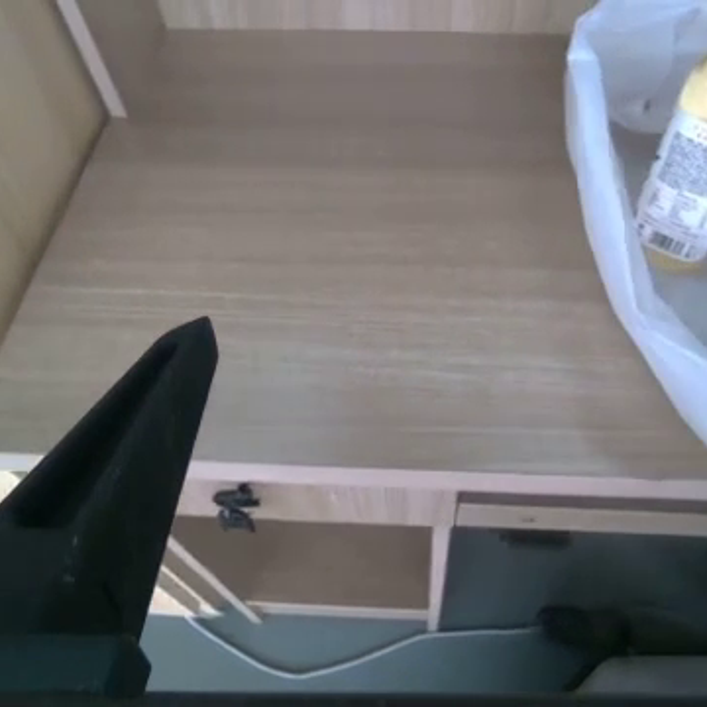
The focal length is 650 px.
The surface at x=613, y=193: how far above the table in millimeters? 91
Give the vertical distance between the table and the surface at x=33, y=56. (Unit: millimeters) 88
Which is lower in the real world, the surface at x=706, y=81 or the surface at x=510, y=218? surface at x=510, y=218
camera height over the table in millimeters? 376
